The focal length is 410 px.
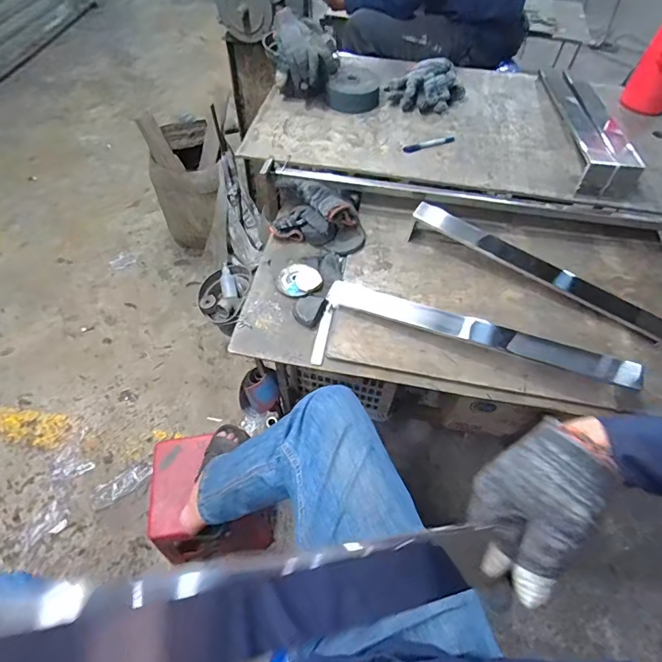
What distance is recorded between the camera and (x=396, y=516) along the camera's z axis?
52.4 centimetres

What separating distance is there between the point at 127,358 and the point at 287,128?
990 mm

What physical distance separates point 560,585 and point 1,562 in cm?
150.1

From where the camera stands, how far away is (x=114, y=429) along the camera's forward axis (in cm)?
132.7

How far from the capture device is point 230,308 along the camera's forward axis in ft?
2.78

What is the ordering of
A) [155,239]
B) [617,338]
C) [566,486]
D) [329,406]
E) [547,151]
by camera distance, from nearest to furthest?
[566,486]
[329,406]
[617,338]
[547,151]
[155,239]

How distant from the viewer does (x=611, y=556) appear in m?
1.18

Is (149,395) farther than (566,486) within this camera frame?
Yes

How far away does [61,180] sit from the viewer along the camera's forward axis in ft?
6.72

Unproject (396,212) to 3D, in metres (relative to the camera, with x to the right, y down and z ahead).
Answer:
(0.154, -0.277, 0.963)

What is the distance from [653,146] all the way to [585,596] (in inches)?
46.05

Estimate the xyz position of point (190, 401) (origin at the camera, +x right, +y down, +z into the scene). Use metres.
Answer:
(-0.471, 0.237, 1.385)

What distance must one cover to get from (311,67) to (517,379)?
0.84 m

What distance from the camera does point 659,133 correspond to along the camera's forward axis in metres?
1.03

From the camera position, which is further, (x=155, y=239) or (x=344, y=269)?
(x=155, y=239)

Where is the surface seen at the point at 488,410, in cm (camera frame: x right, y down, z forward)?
(41.7, 21.1, 109.2)

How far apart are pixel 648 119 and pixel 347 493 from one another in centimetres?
119.4

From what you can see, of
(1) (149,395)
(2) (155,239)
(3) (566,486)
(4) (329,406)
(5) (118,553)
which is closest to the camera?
(3) (566,486)

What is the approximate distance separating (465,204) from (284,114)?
0.50 m

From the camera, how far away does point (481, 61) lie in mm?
1403

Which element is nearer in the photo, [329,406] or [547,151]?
[329,406]

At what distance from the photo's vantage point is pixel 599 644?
1.03 m

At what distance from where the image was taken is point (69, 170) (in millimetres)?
2090
